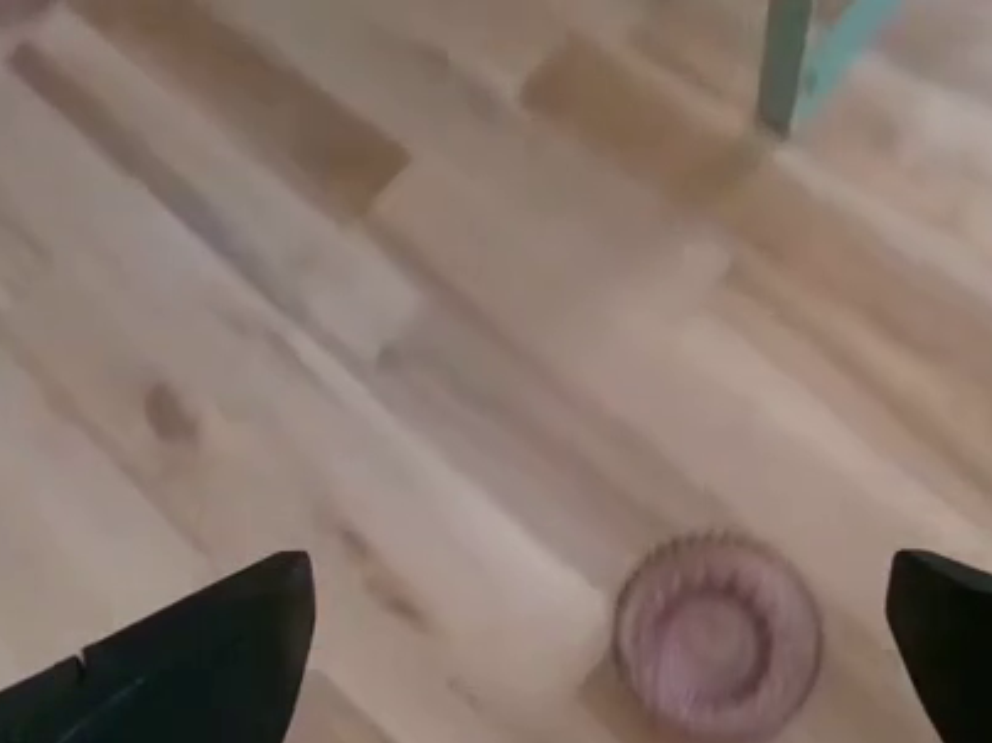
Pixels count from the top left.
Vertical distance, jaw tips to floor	17.6 cm
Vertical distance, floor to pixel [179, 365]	0.0 cm
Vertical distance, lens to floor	28.6 cm
